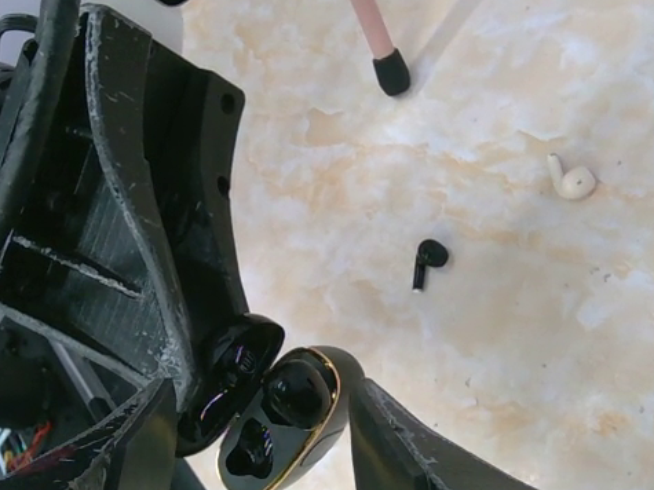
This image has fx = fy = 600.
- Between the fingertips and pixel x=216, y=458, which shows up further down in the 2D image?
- Pixel x=216, y=458 is further down in the 2D image.
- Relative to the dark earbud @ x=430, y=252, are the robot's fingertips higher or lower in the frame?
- The robot's fingertips are lower in the frame.
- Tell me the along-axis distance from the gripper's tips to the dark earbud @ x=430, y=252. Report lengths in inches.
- 6.7 in more.
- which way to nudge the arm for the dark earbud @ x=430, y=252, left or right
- That's right.
